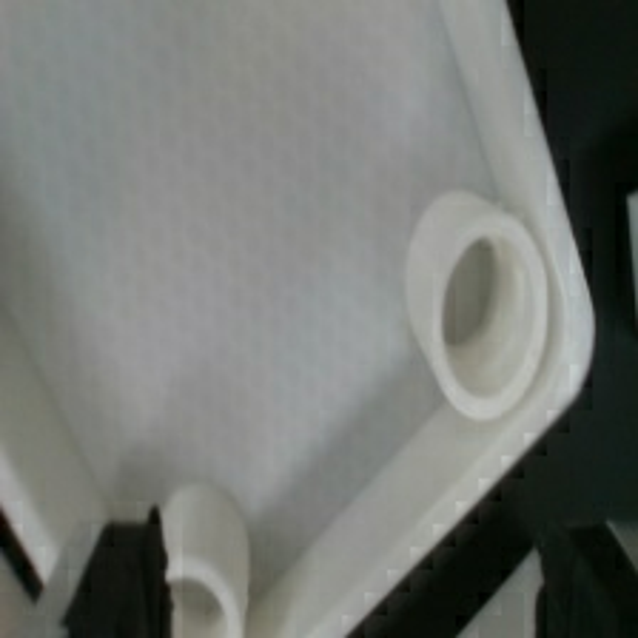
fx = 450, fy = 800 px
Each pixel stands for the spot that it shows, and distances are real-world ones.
Between the spot at (471, 197) and the spot at (528, 234), what's the distance?
1.8 centimeters.
Give me the direct distance from the spot at (542, 277) to the spot at (81, 106).
[1] 6.6 centimeters
[2] 13.7 centimeters
2
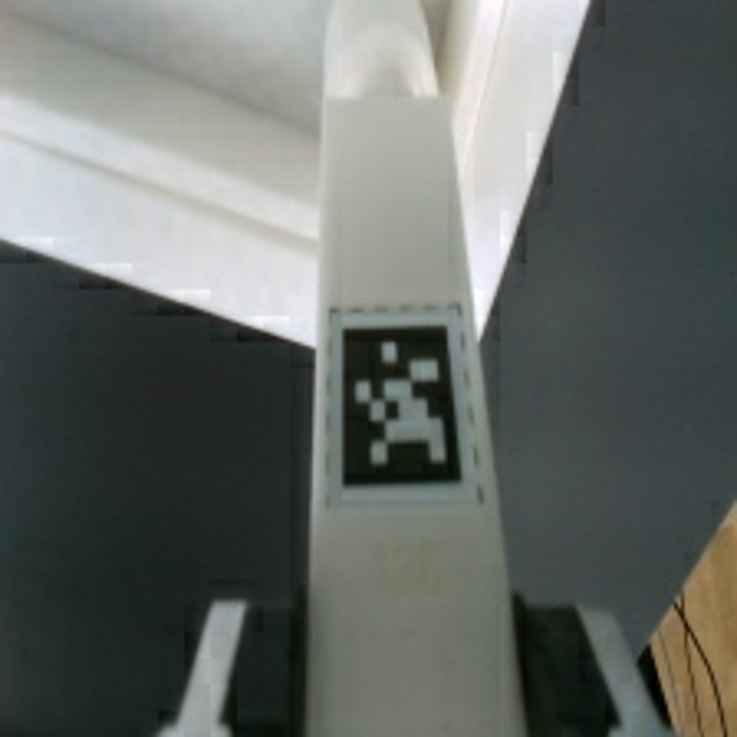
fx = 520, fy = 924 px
Between the spot at (90, 333) and the spot at (264, 218), what's the distance?
[1] 9.2 centimeters
[2] 19.8 centimeters
1
Give me the direct distance from the spot at (593, 172) to the spot at (649, 34).
[1] 1.4 centimeters
[2] 3.0 centimeters
2
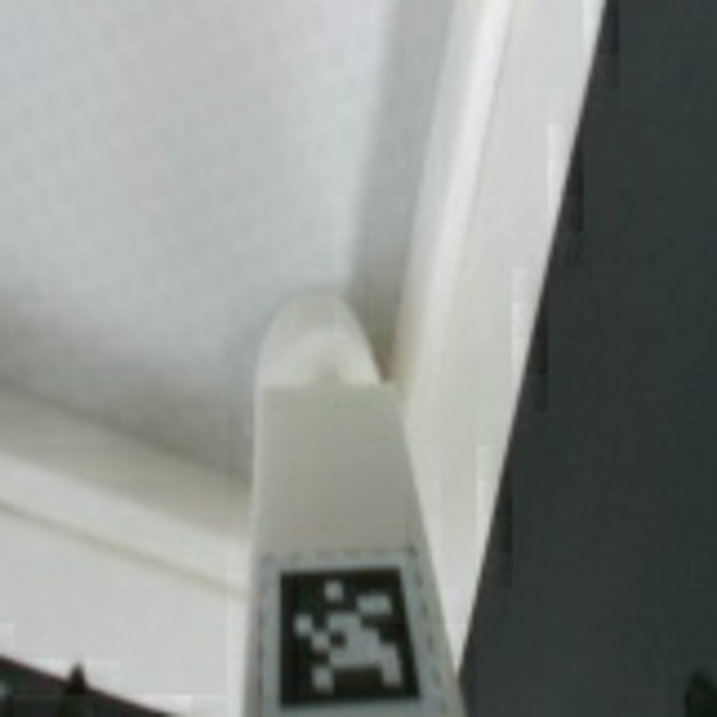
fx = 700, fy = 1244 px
Between the spot at (523, 282) and the spot at (572, 313), what's the distance?
[1] 2.6 centimeters
[2] 4.1 centimeters
2
Give me the direct distance from the spot at (278, 710) to the spot at (478, 612).
[1] 5.9 centimeters
[2] 2.7 centimeters
[3] 13.0 centimeters
3
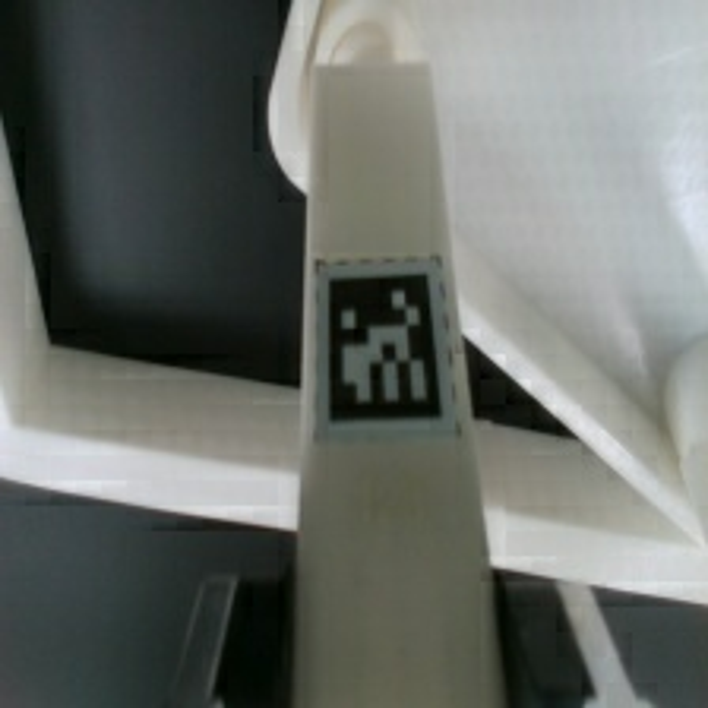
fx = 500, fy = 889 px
Between the spot at (671, 273) and the spot at (576, 358), what's the distance?
[1] 8.1 centimeters
[2] 1.9 centimeters
[3] 3.9 centimeters
[4] 0.9 centimeters
3
Give me the direct distance from the spot at (128, 308) to the spot at (640, 374).
[1] 22.0 centimeters
[2] 12.6 centimeters
1
